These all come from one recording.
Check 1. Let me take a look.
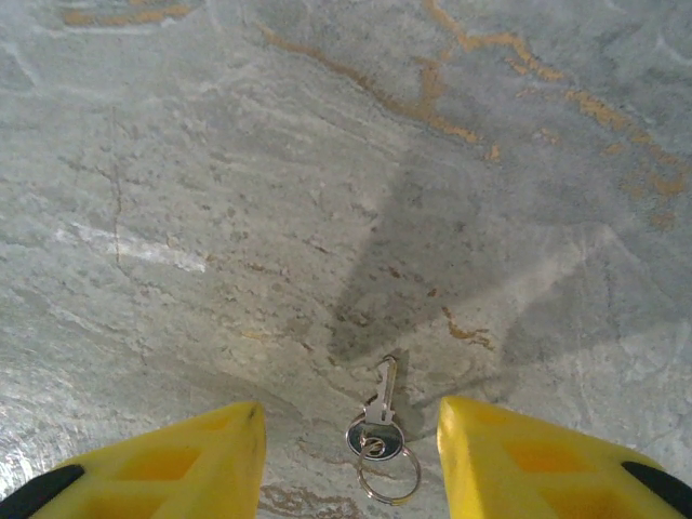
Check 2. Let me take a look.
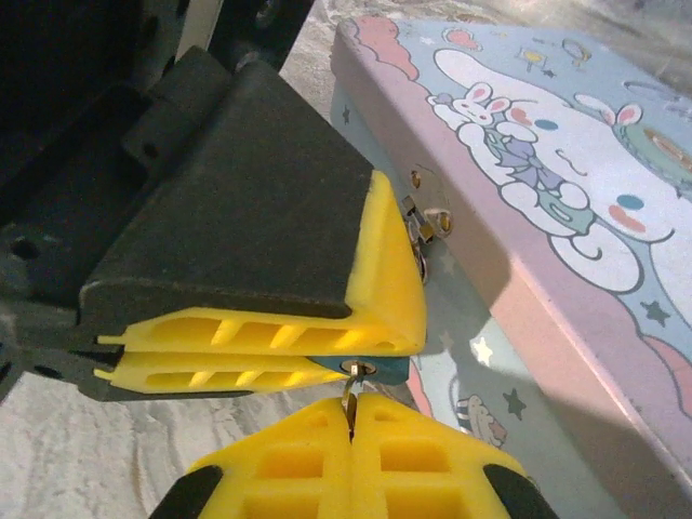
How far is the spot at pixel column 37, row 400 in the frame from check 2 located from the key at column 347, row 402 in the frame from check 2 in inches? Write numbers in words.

six inches

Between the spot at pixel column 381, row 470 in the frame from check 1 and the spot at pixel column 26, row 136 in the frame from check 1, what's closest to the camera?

the spot at pixel column 26, row 136 in the frame from check 1

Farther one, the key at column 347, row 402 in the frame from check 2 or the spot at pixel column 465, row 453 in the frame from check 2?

the key at column 347, row 402 in the frame from check 2

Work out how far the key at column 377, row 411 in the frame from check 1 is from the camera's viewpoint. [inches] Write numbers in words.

four inches

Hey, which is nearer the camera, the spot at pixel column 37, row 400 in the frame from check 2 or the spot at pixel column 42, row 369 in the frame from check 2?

the spot at pixel column 42, row 369 in the frame from check 2

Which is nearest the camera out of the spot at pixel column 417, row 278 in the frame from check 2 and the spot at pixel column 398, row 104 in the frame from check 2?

the spot at pixel column 417, row 278 in the frame from check 2

